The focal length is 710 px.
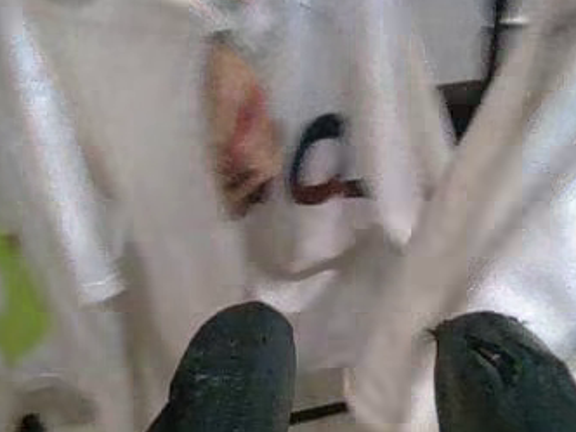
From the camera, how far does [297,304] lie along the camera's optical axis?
2.529 ft

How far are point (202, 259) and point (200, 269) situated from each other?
13mm

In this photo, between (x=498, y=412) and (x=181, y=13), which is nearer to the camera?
(x=498, y=412)

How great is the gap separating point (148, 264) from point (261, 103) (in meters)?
0.228

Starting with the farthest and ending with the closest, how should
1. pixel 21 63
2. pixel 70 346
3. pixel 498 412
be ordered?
pixel 70 346, pixel 21 63, pixel 498 412

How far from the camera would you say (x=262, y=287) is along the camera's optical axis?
30.35 inches

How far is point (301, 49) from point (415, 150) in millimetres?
139

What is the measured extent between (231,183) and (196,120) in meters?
0.061

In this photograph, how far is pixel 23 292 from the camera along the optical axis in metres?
0.766

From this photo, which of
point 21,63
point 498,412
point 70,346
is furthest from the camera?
point 70,346

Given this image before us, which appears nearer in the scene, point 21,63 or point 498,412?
point 498,412

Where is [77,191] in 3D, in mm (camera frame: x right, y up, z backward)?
(-164, 18, -554)

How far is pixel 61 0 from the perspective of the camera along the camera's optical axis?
624 mm

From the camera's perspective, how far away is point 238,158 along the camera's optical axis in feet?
1.939

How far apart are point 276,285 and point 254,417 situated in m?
0.705

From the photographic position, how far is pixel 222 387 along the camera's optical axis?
0.071 m

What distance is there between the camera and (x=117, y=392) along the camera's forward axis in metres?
0.749

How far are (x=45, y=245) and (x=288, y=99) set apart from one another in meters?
0.261

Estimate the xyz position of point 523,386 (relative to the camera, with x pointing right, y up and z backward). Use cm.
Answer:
(2.5, -1.8, -7.3)

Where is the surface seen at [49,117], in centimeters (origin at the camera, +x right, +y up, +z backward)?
(-17.8, 7.3, -53.8)

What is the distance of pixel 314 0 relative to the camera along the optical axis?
630 millimetres

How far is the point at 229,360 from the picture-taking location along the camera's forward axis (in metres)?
0.076

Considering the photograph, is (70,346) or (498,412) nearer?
(498,412)
